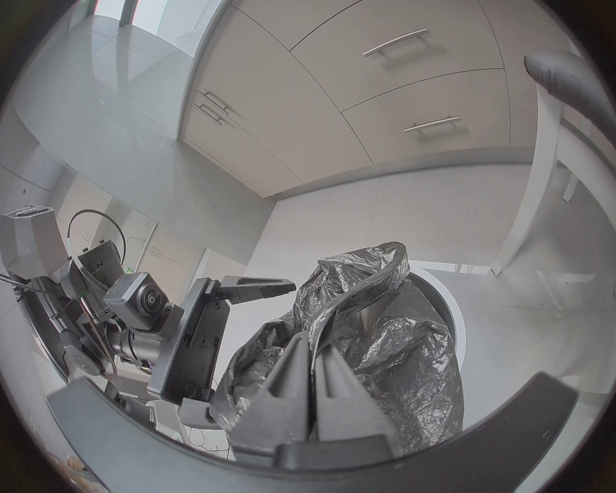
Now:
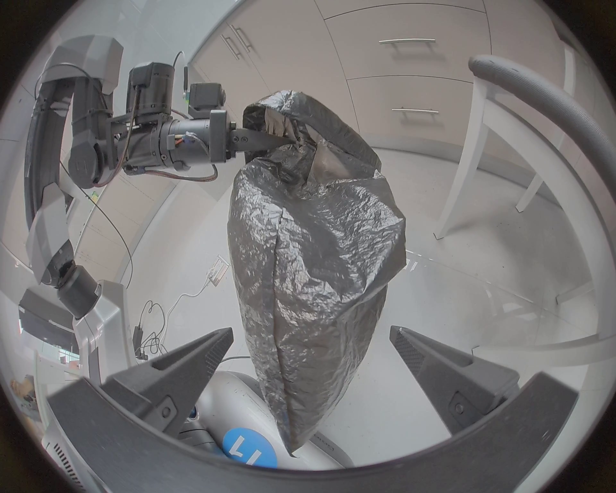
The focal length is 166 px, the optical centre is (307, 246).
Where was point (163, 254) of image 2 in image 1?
hidden
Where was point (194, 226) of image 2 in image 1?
hidden
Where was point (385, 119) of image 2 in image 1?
[398, 143]
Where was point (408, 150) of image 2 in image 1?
[431, 166]
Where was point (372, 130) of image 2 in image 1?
[387, 158]
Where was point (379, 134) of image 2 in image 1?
[396, 160]
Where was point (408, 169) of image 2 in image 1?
[441, 192]
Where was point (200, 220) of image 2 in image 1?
hidden
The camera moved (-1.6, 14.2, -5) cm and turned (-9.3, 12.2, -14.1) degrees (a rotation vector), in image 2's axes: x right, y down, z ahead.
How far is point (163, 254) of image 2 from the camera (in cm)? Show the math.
Match in image 1: hidden, so can't triangulate
Depth: about 101.5 cm
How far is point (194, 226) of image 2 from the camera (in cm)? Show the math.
Match in image 1: hidden, so can't triangulate
Depth: about 98.1 cm
